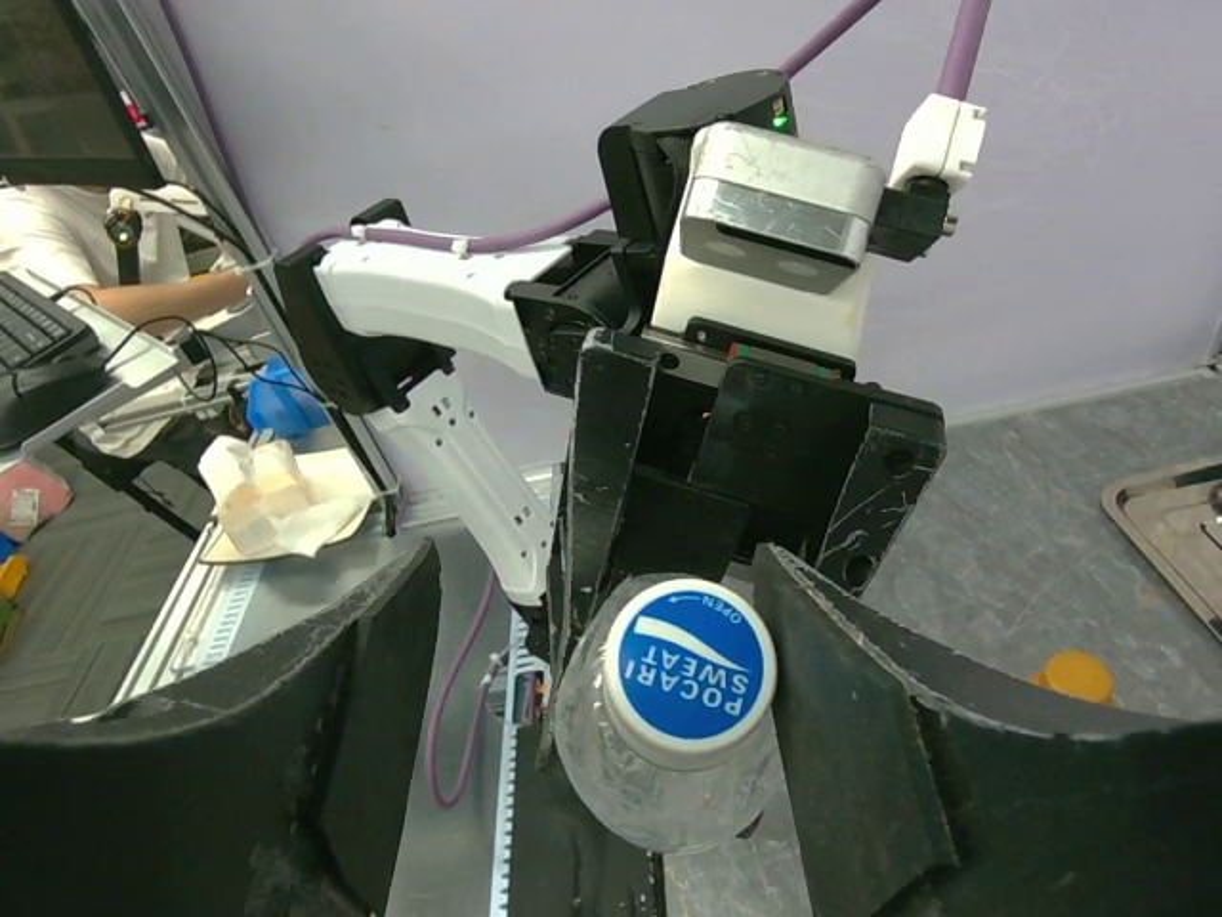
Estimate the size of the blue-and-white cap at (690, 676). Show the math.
Real size ≈ 3.2 cm
Endpoints: (690, 579), (690, 768)
Size in pixels = 768 - 579 = 189 px
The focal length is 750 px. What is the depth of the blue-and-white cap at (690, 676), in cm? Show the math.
Distance = focal length × real size / size in pixels = 750 × 3.2 / 189 = 12.7 cm
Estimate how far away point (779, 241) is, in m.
0.167
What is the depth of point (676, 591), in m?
0.132
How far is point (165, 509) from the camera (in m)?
1.802
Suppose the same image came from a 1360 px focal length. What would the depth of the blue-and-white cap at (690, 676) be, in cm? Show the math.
Distance = focal length × real size / size in pixels = 1360 × 3.2 / 189 = 23.0 cm
